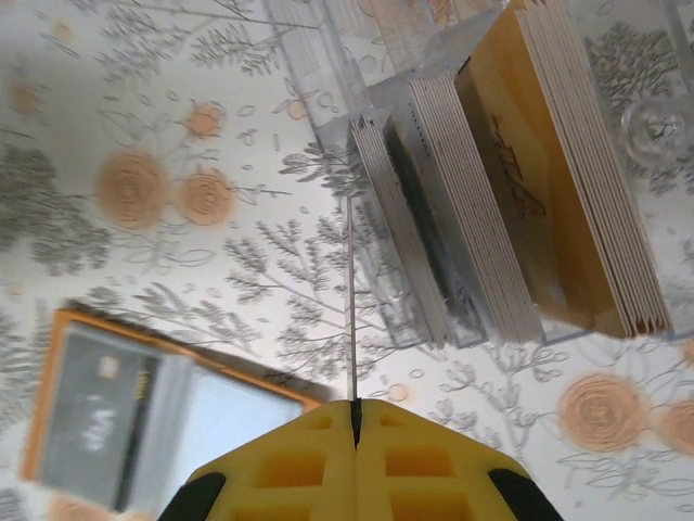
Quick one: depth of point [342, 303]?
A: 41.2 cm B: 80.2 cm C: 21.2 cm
C: 21.2 cm
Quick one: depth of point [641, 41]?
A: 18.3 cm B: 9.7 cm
A: 18.3 cm
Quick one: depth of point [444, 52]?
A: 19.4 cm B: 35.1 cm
A: 19.4 cm
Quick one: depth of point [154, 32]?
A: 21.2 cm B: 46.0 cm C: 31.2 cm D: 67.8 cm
A: 21.2 cm
